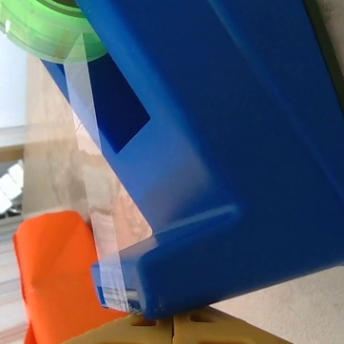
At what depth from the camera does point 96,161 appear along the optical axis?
0.305 ft

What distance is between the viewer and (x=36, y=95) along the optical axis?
480 millimetres

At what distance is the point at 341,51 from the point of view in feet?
0.331

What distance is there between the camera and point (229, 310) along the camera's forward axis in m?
0.175

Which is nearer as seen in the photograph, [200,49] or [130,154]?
[200,49]

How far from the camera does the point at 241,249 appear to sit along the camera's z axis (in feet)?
0.260

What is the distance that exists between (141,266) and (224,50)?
5.1 cm

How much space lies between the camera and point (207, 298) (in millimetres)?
76

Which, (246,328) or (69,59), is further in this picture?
(69,59)

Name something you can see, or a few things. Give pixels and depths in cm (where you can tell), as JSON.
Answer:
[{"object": "green roll", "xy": [35, 14], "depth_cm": 9.0}, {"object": "clear tape strip", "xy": [86, 128]}, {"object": "dispenser", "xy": [234, 100], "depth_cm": 8.4}]

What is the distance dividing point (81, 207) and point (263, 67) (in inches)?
12.73

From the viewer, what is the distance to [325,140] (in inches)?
3.54

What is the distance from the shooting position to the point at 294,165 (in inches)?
3.39

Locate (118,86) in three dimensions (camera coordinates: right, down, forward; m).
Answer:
(-0.016, -0.026, 0.114)

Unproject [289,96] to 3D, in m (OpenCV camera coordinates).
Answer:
(0.028, -0.018, 0.089)

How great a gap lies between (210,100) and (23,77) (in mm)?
587

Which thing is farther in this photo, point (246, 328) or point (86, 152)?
point (86, 152)
